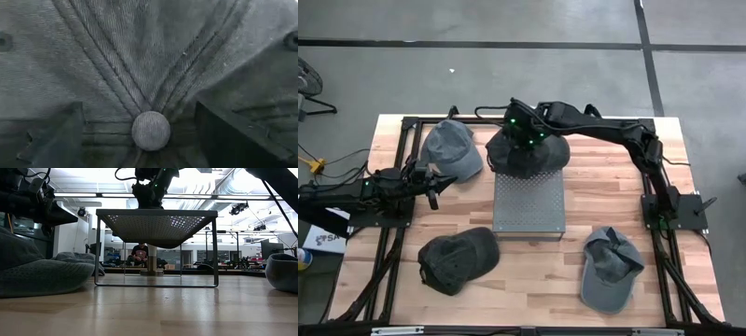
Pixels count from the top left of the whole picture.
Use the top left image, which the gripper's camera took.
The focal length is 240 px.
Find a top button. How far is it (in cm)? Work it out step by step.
Location: (151, 129)
Edge pixels: (151, 110), (151, 151)
Size in pixels = 151 - 110 = 41 px
Actual size ~ 1.7 cm
Depth = focal length * actual size / size in pixels = 240 * 1.7 / 41 = 10.0 cm
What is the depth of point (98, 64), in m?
0.111
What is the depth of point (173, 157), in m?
0.103
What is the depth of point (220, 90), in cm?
10.8
